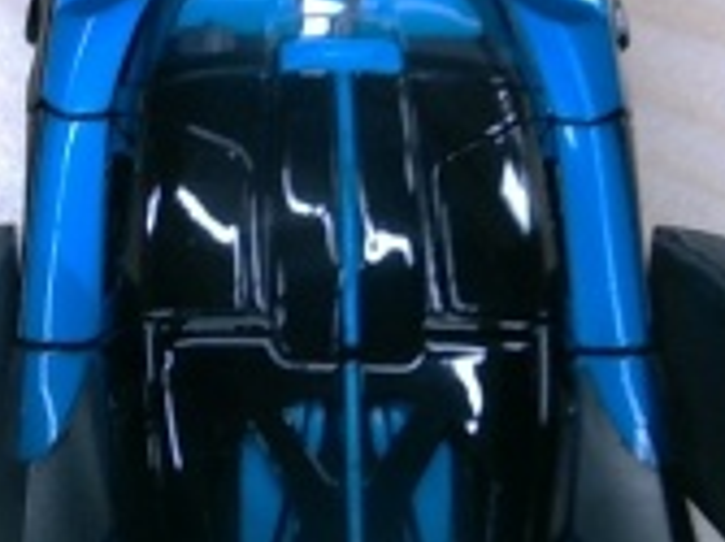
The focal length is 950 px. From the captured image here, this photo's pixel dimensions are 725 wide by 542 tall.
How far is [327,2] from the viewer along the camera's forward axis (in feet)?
0.271

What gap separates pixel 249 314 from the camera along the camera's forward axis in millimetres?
74

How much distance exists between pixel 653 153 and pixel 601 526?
2.59 inches

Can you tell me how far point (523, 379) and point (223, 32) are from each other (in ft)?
0.126

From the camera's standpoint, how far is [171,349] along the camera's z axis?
0.073 metres

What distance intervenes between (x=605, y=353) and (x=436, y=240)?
0.057ft

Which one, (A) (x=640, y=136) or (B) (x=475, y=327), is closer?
(B) (x=475, y=327)

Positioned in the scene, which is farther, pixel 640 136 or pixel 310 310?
pixel 640 136

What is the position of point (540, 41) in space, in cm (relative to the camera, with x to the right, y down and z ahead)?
(1.6, -2.1, 8.7)

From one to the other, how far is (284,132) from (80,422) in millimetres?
29

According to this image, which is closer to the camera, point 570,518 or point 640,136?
point 570,518

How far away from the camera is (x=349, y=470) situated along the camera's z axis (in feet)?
0.237

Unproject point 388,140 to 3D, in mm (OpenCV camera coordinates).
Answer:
(2, -11, 77)

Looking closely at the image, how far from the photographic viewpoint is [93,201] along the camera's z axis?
0.257ft

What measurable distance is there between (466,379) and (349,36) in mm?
30

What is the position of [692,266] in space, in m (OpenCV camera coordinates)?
(0.029, -0.001, 0.087)

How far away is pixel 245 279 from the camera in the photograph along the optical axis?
0.074 meters

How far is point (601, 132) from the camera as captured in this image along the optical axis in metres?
0.086

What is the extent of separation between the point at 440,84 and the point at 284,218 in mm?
18

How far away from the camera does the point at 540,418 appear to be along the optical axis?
0.077 meters

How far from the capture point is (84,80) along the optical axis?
81mm
